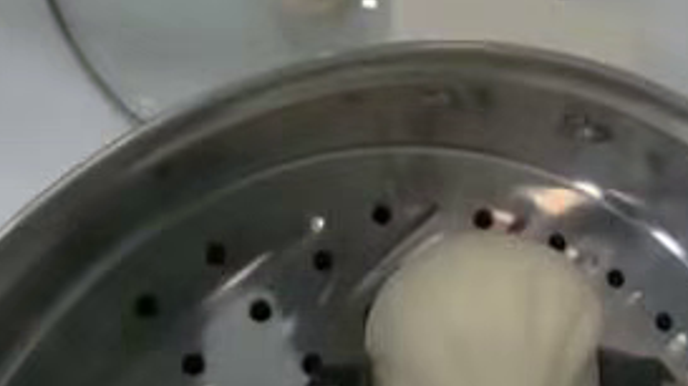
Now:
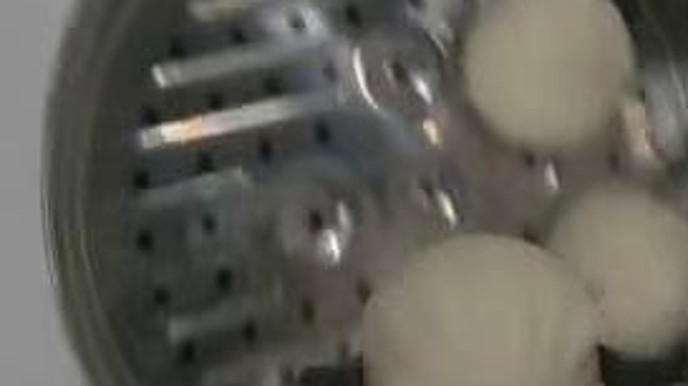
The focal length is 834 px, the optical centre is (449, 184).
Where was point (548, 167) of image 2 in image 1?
out of view
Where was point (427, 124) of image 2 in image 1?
out of view
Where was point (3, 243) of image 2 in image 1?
out of view
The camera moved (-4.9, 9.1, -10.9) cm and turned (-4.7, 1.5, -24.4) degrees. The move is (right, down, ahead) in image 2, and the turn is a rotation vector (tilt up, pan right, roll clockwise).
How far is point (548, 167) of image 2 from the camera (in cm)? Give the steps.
Same point in image 1: out of view, so can't triangulate
Depth by eye ≈ 38.1 cm
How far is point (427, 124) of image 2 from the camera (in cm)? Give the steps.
Same point in image 1: out of view, so can't triangulate
Depth by eye ≈ 36.4 cm
